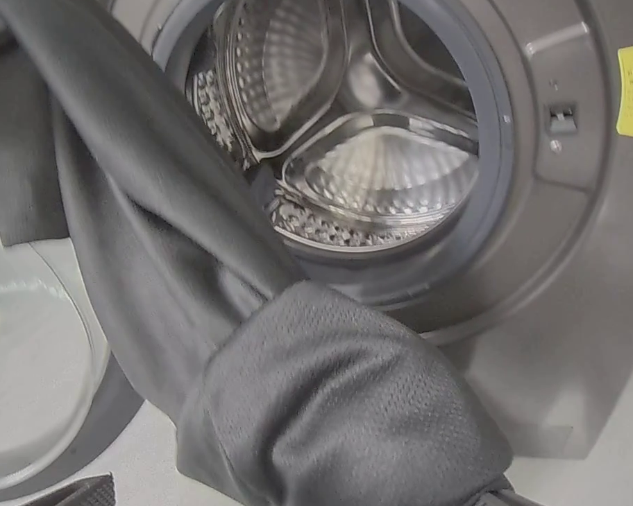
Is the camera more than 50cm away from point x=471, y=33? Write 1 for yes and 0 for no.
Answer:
0
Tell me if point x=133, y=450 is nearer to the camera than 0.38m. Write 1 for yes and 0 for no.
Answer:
0
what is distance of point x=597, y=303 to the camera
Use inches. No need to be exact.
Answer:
about 10in
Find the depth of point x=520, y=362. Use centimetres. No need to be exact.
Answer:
about 33cm
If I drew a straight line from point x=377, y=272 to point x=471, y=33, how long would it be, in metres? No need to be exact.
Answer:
about 0.23m
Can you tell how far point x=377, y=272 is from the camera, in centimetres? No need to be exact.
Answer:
about 37cm
